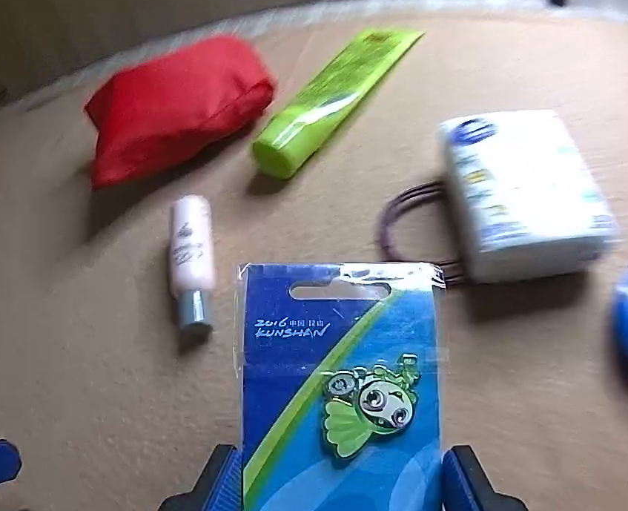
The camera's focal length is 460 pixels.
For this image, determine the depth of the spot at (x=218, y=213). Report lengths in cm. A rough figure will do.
25
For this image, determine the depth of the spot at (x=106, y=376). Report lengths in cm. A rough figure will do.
21
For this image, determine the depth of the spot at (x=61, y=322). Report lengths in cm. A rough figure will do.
24
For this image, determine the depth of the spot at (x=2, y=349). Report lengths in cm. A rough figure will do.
25
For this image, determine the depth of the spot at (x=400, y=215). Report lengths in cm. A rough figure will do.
21
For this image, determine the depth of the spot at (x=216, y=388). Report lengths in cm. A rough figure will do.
19
